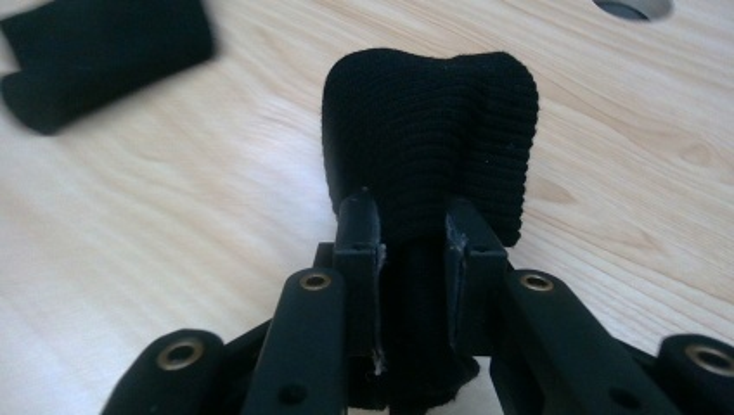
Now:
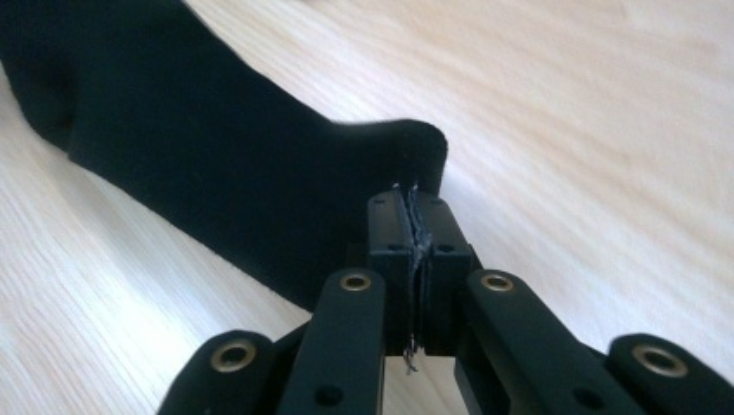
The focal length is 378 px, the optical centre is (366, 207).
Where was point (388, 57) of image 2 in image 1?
[154, 230]
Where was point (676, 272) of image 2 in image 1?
out of view
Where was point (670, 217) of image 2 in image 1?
out of view
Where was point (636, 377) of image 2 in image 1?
on the gripper
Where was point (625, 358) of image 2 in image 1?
on the gripper
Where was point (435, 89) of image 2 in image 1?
[207, 280]
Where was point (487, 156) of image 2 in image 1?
hidden
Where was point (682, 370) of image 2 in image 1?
on the gripper
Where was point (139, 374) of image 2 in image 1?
out of view
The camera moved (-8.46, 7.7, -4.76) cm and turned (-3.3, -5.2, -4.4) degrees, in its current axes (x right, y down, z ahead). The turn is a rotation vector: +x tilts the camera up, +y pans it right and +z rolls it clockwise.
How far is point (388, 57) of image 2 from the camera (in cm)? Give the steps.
Match in image 1: (154, 230)
Lens distortion: small
With the camera's turn undone = (154, 230) rotated by (3.3, 5.2, 4.4) degrees = (197, 193)
Shift in x = 197 − 388 = -191 px
Pixels from centre = 197 − 366 = -169 px
Depth = (focal length × move right − pixels from centre × move ahead) ÷ shift = (378 × (-8.46) − (-169) × (-4.76)) ÷ (-191) = (-3197.88 − 804.44) ÷ (-191) = -4002.32 ÷ (-191) = 21.0 cm
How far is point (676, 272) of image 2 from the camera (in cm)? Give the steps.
Match in image 1: out of view, so can't triangulate
Depth ≈ 14.9 cm
